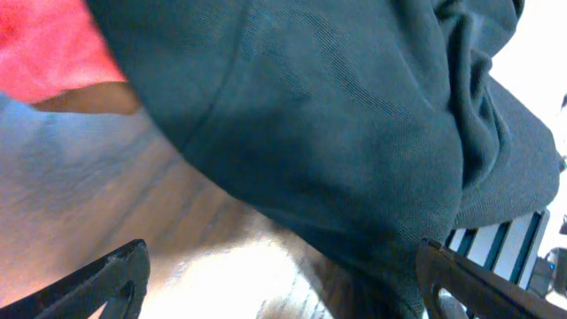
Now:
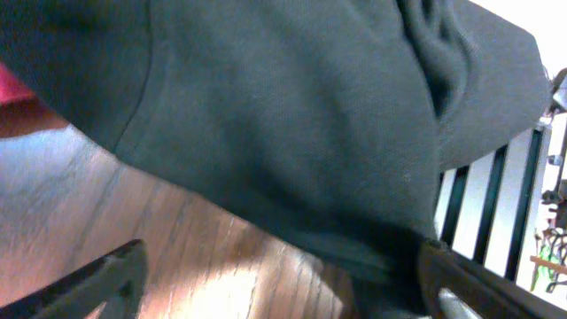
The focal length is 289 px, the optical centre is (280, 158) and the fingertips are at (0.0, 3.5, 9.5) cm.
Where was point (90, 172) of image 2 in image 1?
[143, 160]
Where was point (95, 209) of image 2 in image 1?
[138, 197]
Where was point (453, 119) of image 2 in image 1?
[478, 189]
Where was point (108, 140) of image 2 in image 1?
[178, 133]
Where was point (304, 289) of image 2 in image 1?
[309, 311]
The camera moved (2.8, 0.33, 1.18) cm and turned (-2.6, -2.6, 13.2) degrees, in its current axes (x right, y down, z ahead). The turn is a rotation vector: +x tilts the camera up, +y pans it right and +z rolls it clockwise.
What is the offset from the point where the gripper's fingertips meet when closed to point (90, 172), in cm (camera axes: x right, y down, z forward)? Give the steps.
Match in image 1: (143, 160)
Lens distortion: small
Corrected for the turn = (143, 160) rotated by (2.6, 2.6, -13.2) degrees = (161, 176)
Parallax in x = 161 - 90 = 71 px
Pixels from centre = 161 - 280 = -119 px
Depth = (focal length * move right - pixels from centre * move ahead) / parallax = (289 * 2.8 - (-119) * 1.18) / 71 = (809.2 - (-140.42)) / 71 = 949.62 / 71 = 13.4 cm
Right of the camera = (x - centre x) * depth / focal length = (90 - 280) * 13.4 / 289 = -8.8 cm
Down from the camera = (y - centre y) * depth / focal length = (172 - 158) * 13.4 / 289 = 0.6 cm
Offset = (right, down, depth) - fingertips = (-8.8, 0.6, 13.4) - (0.0, 3.5, 9.5) = (-8.8, -2.9, 3.9) cm
Between the fingers? no
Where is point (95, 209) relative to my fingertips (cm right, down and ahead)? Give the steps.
Match in image 1: (138, 197)
Lens distortion: small
Corrected for the turn = (138, 197) rotated by (2.6, 2.6, -13.2) degrees = (166, 212)
Parallax in x = 166 - 95 = 71 px
Pixels from centre = 166 - 280 = -114 px
Depth = (focal length * move right - pixels from centre * move ahead) / parallax = (289 * 2.8 - (-114) * 1.18) / 71 = (809.2 - (-134.52)) / 71 = 943.72 / 71 = 13.3 cm
Right of the camera ~ -8.7 cm
Down from the camera ~ 2.4 cm
Offset = (right, down, depth) - fingertips = (-8.7, 2.4, 13.3) - (0.0, 3.5, 9.5) = (-8.7, -1.1, 3.8) cm
Between the fingers? no
